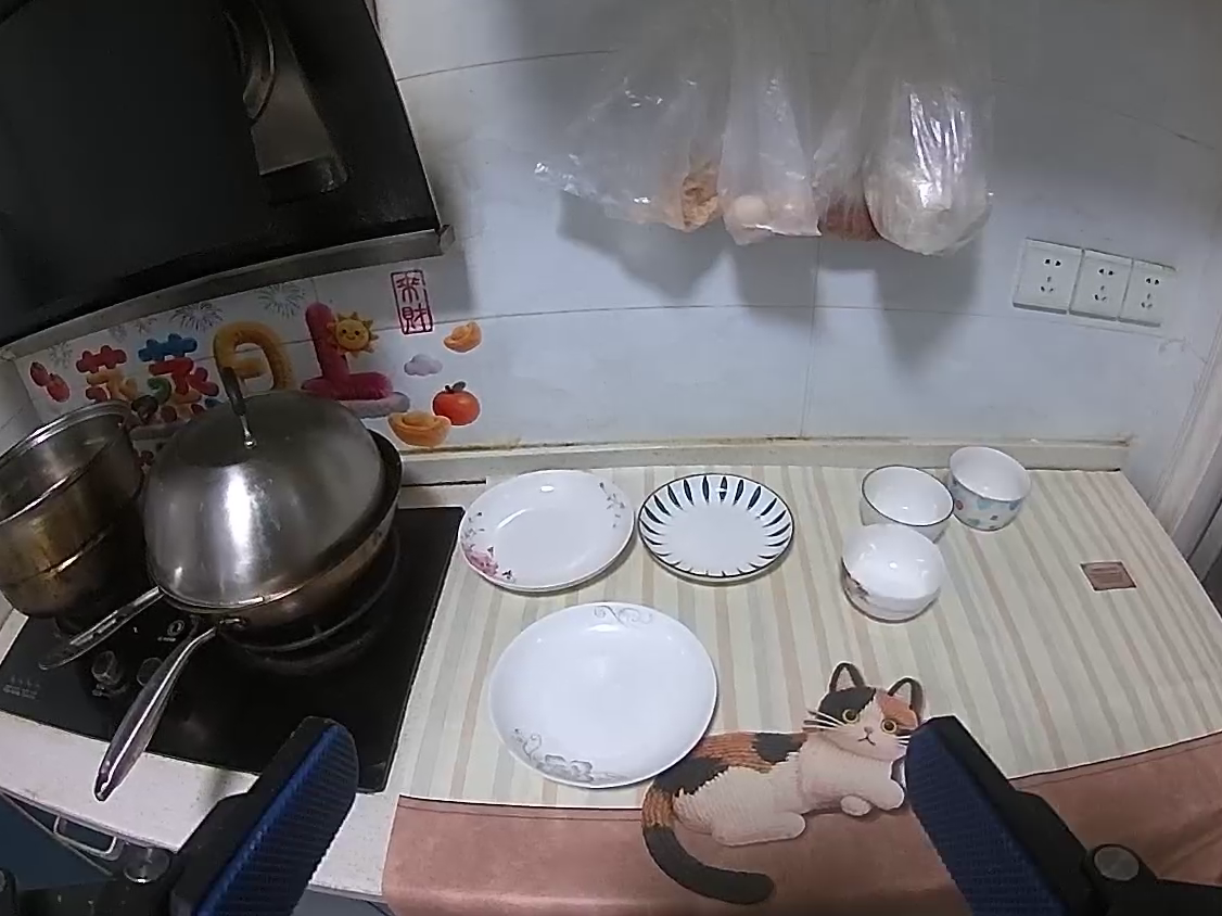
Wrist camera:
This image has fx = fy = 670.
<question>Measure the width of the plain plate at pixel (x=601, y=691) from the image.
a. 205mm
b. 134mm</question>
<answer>a.</answer>
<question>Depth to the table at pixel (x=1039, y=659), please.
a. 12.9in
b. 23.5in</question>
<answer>b.</answer>
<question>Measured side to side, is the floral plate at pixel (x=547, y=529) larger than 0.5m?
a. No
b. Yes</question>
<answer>a.</answer>
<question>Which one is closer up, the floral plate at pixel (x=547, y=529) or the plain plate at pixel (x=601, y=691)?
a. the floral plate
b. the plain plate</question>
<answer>b.</answer>
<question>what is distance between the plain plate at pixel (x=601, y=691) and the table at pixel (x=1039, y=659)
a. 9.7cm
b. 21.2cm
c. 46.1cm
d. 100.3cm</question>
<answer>c.</answer>
